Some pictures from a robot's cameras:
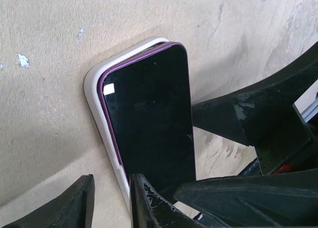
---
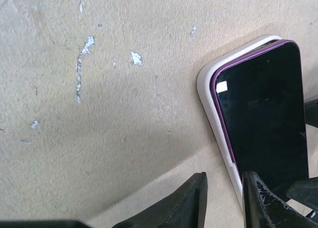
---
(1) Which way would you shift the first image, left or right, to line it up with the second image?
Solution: right
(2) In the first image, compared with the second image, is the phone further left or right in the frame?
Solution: left
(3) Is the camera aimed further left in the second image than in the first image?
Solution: yes
